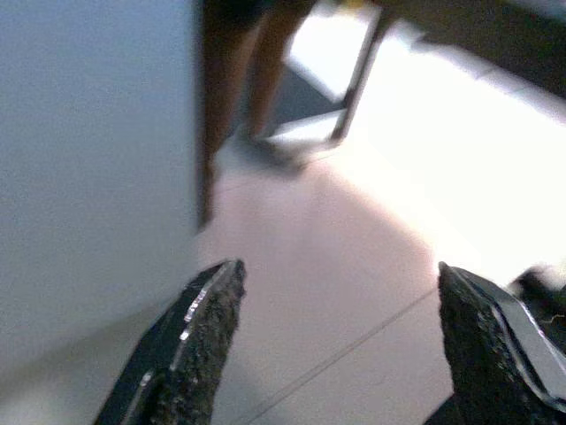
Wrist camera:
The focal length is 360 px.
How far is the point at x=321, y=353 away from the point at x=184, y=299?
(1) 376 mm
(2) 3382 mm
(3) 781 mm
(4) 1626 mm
(3)

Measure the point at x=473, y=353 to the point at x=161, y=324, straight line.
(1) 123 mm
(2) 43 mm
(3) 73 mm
(3)

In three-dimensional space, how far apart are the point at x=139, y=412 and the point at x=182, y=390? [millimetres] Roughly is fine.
10 mm.

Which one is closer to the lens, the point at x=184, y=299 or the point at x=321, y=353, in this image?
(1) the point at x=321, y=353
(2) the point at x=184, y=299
(2)

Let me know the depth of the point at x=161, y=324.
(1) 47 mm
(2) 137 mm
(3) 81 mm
(3)

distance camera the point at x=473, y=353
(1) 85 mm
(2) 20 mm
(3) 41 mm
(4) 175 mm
(1)

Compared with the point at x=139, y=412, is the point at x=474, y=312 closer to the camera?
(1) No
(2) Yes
(1)

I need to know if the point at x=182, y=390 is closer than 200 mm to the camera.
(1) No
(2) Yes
(2)

